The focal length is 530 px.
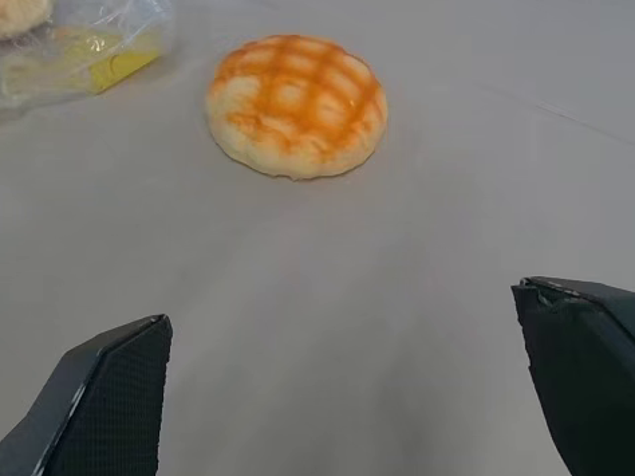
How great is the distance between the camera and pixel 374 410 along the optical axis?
7.32 inches

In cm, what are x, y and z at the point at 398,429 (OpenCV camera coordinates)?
(2.9, 6.8, 18.3)

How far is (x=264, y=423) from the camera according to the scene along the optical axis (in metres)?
0.175

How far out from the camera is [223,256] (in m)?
0.222

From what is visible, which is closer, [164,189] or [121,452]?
[121,452]

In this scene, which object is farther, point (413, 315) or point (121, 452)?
point (413, 315)

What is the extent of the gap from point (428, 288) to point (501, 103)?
6.53 inches

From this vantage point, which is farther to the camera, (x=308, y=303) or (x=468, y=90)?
(x=468, y=90)

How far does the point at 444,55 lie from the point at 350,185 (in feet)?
0.503

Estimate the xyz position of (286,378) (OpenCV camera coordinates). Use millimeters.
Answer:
(-11, 51, 188)

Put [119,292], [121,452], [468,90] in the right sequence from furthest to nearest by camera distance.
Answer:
[468,90] > [119,292] > [121,452]

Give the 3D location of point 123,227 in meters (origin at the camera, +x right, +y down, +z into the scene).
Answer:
(-0.083, -0.005, 0.222)

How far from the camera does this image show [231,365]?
18.8 centimetres

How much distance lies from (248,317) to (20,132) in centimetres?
14.9

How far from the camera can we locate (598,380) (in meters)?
0.073

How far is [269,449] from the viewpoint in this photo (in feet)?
0.554

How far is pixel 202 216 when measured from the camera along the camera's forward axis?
0.773 ft

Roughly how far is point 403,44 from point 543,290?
304 millimetres

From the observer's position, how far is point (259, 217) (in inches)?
9.50

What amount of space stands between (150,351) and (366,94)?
206mm

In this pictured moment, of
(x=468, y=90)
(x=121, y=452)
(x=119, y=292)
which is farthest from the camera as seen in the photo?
(x=468, y=90)

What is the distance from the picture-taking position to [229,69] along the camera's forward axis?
26.3 centimetres
